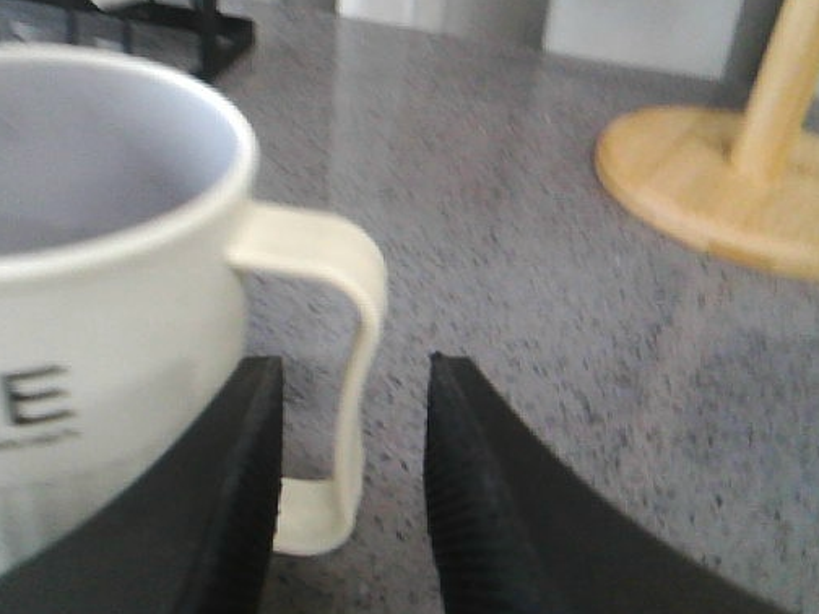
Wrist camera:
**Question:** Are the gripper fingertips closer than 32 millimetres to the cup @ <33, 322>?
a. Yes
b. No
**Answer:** b.

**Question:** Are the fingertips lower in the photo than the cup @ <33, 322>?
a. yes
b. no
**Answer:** a.

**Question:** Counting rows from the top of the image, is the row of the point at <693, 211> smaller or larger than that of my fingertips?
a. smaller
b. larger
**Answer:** a.

